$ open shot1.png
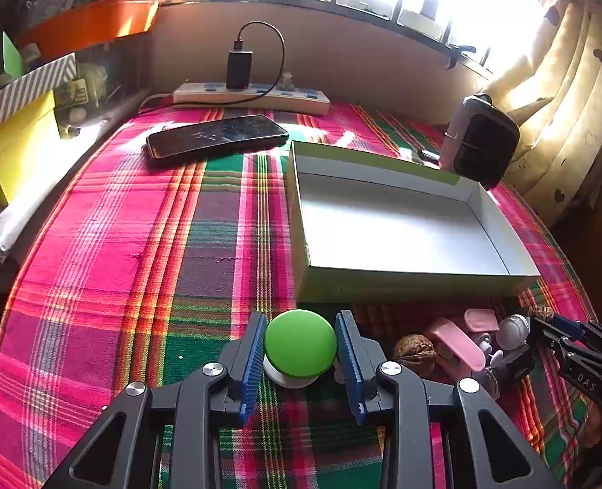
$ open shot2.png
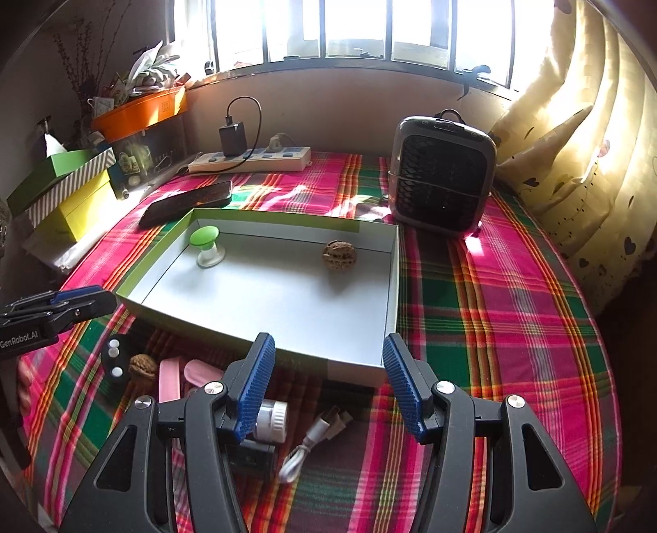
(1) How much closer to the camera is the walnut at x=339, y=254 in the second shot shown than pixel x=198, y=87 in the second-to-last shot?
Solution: 13.4 cm
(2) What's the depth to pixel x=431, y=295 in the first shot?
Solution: 16.8 cm
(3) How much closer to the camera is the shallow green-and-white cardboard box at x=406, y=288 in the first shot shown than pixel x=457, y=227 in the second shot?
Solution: 10.2 cm
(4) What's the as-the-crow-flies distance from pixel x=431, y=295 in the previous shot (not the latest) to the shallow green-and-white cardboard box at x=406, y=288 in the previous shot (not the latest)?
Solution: 2.9 cm
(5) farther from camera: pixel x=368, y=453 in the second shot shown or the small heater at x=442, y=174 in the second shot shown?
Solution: The small heater at x=442, y=174 in the second shot shown
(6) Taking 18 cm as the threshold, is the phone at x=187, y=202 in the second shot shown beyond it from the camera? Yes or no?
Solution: Yes
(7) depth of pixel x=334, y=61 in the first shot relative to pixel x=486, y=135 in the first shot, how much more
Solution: 18.4 cm
